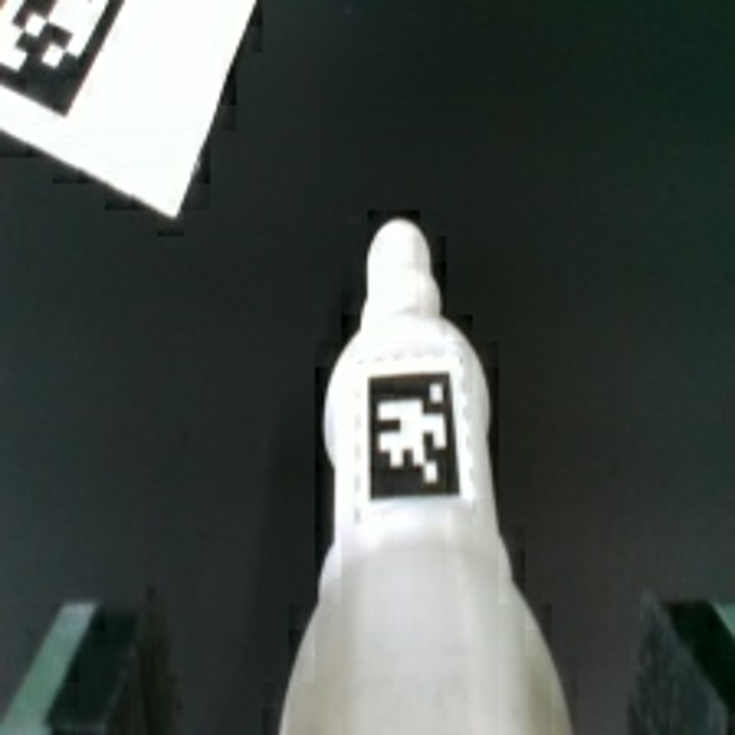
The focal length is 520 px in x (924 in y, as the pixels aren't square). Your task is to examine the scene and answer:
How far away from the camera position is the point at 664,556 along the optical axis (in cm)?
16.1

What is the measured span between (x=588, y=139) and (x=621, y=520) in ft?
0.316

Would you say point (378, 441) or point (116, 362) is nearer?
point (378, 441)

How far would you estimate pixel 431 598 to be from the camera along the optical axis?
9.4 centimetres

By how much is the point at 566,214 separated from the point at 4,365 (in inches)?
7.75

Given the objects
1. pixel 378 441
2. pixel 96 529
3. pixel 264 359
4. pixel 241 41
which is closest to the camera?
pixel 378 441

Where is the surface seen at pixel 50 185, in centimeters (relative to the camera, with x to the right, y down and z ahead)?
(-11.4, -3.5, 18.5)

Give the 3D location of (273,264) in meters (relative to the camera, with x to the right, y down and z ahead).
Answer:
(-0.035, -0.019, 0.183)

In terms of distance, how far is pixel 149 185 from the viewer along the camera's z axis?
0.618 feet

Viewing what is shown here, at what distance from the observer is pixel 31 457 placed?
15.3 centimetres

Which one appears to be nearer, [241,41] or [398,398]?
[398,398]

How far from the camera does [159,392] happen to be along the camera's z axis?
16.4cm

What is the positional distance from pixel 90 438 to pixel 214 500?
0.130 ft

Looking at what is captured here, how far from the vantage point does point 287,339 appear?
0.174 meters

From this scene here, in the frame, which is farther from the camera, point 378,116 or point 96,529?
point 378,116

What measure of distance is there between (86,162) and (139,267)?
0.115 feet

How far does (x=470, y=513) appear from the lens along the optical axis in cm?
10.9

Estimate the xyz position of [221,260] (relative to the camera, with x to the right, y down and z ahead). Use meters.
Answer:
(-0.053, -0.020, 0.181)

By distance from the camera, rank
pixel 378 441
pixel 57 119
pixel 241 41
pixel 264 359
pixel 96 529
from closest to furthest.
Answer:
pixel 378 441, pixel 96 529, pixel 264 359, pixel 57 119, pixel 241 41

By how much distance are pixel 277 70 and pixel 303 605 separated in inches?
4.99

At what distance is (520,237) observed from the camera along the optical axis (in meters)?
0.197

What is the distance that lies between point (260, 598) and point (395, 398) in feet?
0.181

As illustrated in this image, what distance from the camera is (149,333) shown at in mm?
170
